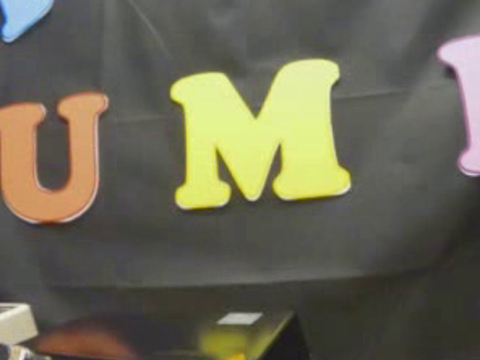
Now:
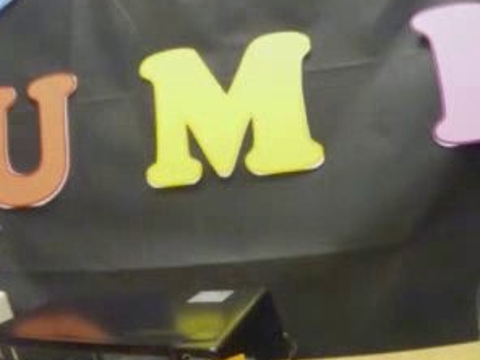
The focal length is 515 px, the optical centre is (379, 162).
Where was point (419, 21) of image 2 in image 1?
[446, 52]
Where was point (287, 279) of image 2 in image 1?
[313, 302]
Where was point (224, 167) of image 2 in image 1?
[252, 191]
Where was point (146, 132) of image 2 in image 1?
[176, 153]
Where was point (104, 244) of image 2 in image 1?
[131, 261]
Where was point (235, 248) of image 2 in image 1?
[262, 270]
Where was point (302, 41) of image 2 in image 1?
[331, 68]
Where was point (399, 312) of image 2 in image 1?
[420, 335]
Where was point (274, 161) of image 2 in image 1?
[302, 186]
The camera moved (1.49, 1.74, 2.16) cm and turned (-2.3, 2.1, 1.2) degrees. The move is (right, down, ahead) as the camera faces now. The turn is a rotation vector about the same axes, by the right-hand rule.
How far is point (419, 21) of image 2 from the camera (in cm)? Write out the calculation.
Same point in image 1: (446, 52)
Lens distortion: too large to triangulate
Estimated depth: about 96.4 cm
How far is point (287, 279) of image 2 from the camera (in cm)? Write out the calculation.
Same point in image 1: (313, 302)
Lens distortion: too large to triangulate
Estimated depth: about 95.6 cm
